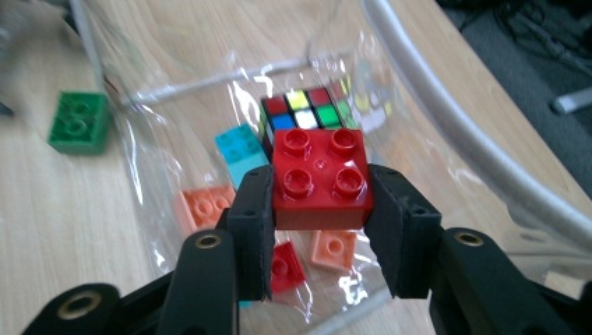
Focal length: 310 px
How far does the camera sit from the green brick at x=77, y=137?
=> 23.3 centimeters or so.
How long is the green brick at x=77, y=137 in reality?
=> Approximately 5.2 centimeters.
